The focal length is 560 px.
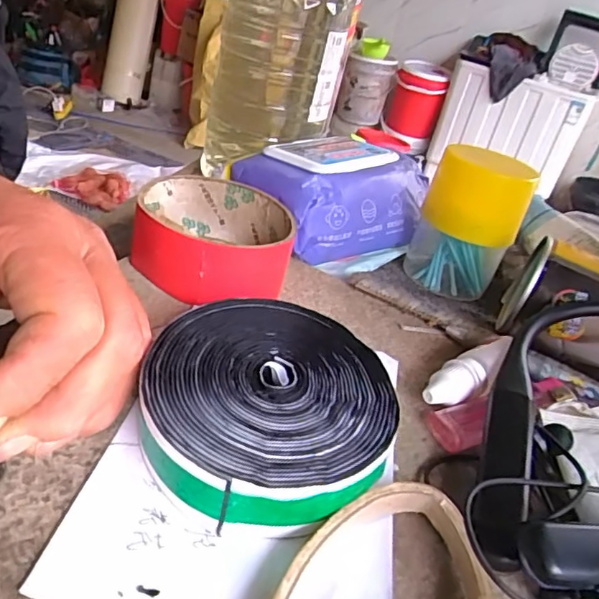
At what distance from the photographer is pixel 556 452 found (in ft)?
0.74

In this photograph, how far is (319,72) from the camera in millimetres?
405

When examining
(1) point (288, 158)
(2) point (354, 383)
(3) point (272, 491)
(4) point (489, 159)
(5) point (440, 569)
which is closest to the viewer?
(3) point (272, 491)

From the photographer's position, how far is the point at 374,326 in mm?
307

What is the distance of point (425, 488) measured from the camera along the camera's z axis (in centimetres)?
20.4

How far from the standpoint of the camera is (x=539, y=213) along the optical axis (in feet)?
1.37

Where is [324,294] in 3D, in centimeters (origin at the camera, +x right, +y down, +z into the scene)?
(1.4, -0.3, 32.0)

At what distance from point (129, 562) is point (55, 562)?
2.1cm

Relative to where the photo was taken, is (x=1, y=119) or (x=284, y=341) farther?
(x=1, y=119)

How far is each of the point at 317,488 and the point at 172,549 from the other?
0.05 metres

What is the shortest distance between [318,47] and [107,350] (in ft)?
0.98

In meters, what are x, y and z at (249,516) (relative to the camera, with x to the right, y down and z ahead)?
(-0.016, 0.068, 0.180)

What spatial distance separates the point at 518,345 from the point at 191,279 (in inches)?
6.34

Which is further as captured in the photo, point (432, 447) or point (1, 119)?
point (1, 119)

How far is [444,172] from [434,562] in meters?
0.24

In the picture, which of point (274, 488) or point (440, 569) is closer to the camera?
point (274, 488)

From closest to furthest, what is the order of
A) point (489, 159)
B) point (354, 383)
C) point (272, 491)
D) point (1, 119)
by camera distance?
point (272, 491)
point (354, 383)
point (1, 119)
point (489, 159)

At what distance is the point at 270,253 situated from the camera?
0.28 m

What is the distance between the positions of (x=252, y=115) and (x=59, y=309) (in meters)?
0.28

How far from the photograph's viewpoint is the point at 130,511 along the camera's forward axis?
18.7cm

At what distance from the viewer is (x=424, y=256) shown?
1.302 feet

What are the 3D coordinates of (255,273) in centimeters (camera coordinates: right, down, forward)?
(-2.2, -1.3, 28.0)

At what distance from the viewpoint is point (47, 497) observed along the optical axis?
0.18 metres
